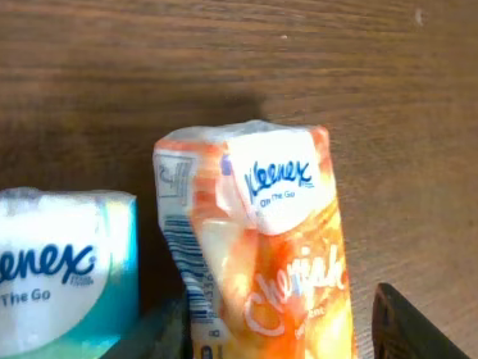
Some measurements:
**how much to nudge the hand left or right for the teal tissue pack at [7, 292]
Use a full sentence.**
The off-center distance of the teal tissue pack at [7, 292] from the gripper centerline is 5.1 cm to the left.

